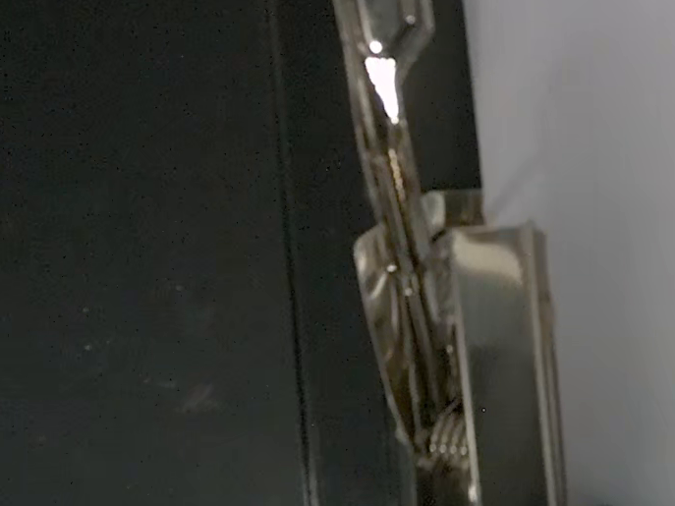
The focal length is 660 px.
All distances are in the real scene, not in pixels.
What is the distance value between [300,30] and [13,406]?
0.274ft

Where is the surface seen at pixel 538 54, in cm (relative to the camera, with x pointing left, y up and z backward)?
(-2.9, 2.7, -9.0)

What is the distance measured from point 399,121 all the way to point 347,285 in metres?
0.03

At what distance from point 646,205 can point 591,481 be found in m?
0.04

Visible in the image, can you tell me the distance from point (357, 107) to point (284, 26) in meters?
0.02

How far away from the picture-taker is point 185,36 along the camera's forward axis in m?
0.11

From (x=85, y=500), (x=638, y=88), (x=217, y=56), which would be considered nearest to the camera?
(x=638, y=88)

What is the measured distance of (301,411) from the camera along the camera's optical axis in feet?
0.39

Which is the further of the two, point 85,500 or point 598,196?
point 85,500

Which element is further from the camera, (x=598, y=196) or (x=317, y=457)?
(x=317, y=457)

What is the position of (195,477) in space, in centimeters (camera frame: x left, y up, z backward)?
(2.2, -3.5, -12.9)

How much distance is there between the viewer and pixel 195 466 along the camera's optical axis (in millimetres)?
129

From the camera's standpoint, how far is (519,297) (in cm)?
8.6

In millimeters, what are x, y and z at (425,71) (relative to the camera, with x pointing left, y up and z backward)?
(-13, 26, -98)

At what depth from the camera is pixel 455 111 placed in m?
0.10

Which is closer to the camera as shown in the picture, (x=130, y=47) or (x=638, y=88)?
(x=638, y=88)

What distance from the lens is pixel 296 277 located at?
11.4 centimetres

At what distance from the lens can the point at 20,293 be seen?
0.14 metres

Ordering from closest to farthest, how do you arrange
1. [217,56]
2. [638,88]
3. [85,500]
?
[638,88] < [217,56] < [85,500]

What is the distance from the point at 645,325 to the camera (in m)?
0.09

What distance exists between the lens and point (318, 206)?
0.362 feet

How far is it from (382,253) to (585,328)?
0.03 metres

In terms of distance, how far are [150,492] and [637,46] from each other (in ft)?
0.35
